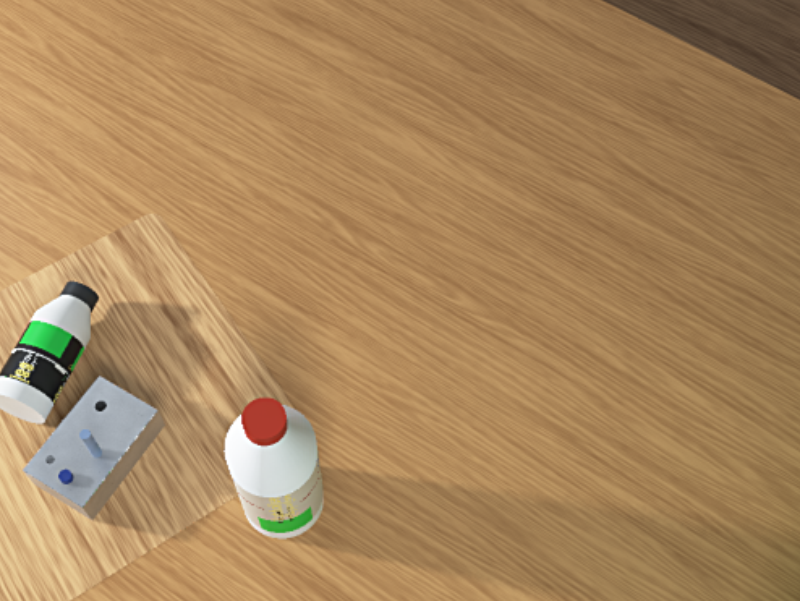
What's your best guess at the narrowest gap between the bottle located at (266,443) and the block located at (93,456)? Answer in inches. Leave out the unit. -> 3.4
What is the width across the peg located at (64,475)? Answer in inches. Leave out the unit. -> 0.4
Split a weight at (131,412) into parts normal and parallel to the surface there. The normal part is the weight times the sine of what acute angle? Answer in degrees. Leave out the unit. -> 90
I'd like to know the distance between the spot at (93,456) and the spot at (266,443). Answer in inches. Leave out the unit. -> 7.8
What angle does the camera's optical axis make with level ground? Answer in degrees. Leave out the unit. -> 61
